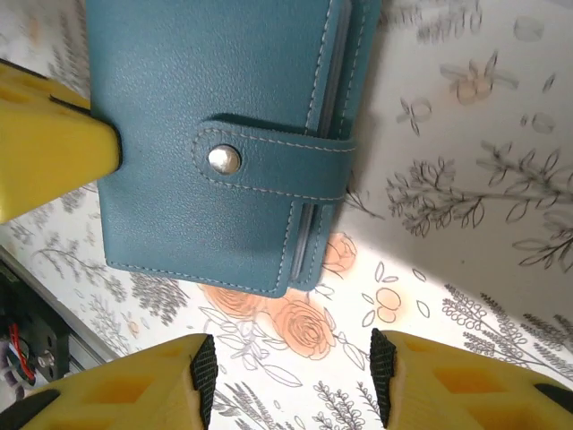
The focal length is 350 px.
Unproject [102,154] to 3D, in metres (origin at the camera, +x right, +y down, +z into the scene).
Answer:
(-0.059, -0.019, 0.111)

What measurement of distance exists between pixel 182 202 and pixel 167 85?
37mm

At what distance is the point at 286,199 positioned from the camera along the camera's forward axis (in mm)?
112

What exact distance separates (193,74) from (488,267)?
0.342 feet

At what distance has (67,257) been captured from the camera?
25.2 cm

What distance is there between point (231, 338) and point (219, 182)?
3.77 inches

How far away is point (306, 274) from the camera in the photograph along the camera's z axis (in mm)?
130

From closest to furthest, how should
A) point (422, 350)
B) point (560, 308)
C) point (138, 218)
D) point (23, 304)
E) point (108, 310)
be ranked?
point (422, 350)
point (560, 308)
point (138, 218)
point (108, 310)
point (23, 304)

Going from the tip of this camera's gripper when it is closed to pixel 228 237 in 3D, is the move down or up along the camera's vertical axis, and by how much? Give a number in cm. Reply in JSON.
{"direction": "up", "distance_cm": 2.8}

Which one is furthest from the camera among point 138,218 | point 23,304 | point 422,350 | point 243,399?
point 23,304

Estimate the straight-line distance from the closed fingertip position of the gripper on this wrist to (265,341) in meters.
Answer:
0.073

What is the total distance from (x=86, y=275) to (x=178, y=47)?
20.1 cm

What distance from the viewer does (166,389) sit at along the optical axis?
0.205 feet

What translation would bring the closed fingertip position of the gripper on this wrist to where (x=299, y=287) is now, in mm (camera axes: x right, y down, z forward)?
(3, -8, 40)

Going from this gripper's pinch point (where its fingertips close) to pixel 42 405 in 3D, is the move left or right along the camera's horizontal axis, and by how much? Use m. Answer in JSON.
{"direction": "left", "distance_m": 0.043}

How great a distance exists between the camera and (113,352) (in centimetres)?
24.8

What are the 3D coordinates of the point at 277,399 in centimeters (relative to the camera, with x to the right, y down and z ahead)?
(-0.5, 8.8, 16.6)

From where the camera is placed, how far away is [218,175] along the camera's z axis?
0.110m

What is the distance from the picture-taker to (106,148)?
11.1 centimetres

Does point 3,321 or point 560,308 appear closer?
point 560,308

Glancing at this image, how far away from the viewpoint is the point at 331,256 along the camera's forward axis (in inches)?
5.21

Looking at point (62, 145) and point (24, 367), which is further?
point (24, 367)

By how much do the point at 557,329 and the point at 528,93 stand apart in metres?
0.066

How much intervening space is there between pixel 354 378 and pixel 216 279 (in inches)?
2.70

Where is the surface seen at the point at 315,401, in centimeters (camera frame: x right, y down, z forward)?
(1.2, 8.3, 15.4)

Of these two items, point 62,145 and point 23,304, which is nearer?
point 62,145

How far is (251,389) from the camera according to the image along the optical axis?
6.89 inches
